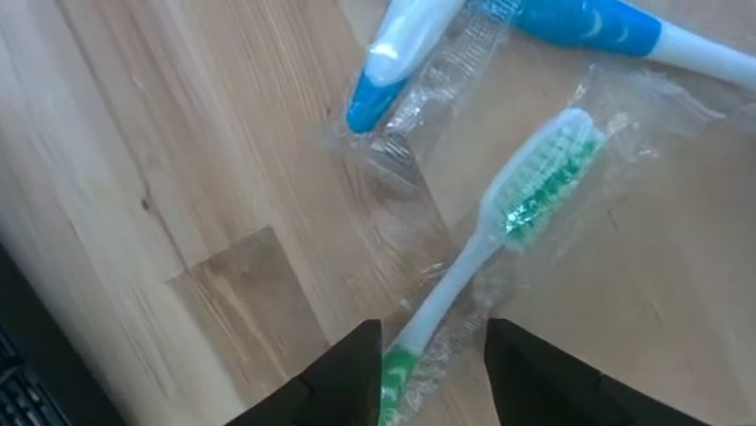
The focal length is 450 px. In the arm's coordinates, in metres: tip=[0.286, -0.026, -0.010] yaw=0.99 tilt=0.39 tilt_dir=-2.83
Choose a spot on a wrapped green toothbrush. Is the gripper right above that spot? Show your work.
Wrapped green toothbrush: pixel (486, 254)
Going straight down, the gripper lands at: (442, 326)
Gap right in the image: about 0.010 m
Gap up in the image: about 0.017 m
Image right, in the arm's axes = (cos(yaw), sin(yaw)) = (cos(0.99), sin(0.99)) = (0.549, 0.836)
Image up, in the arm's axes = (-sin(yaw), cos(yaw)) = (-0.836, 0.549)
Move = gap right * image right + gap up * image up = 0.010 * (0.549, 0.836) + 0.017 * (-0.836, 0.549) = (-0.009, 0.018) m
Target = tip + move = (0.286, -0.026) + (-0.009, 0.018) = (0.277, -0.008) m
Distance to move = sqrt((-0.009)^2 + 0.018^2) = 0.02012 m
Lined up (within 0.02 m)? 0.02012 >= 0.02, so no
